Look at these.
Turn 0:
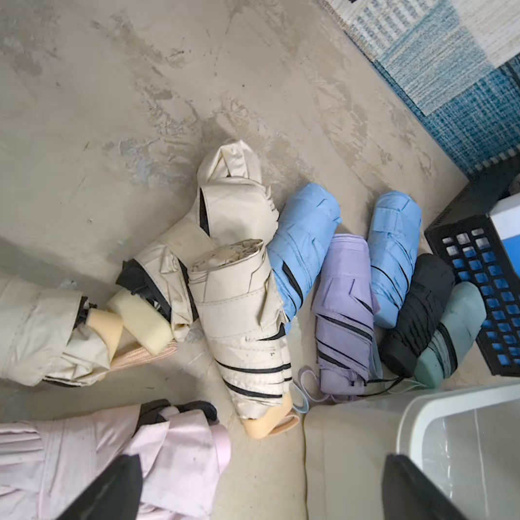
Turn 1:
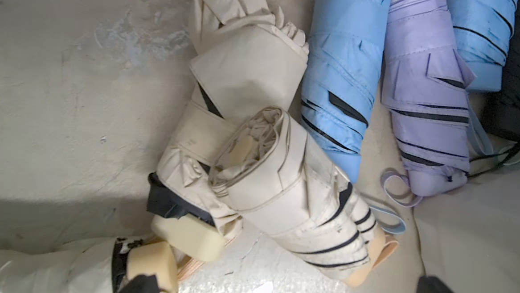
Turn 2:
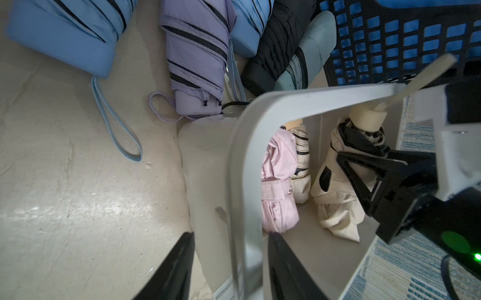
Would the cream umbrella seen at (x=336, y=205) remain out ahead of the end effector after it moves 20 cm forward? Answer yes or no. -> No.
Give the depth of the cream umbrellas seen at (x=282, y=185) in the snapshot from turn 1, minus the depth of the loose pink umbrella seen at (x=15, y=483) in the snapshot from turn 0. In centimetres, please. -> -2.4
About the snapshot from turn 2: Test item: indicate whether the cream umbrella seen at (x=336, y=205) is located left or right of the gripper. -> right
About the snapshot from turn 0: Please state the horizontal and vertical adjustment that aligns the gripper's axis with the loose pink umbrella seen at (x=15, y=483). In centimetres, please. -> left by 14.0, down by 8.7
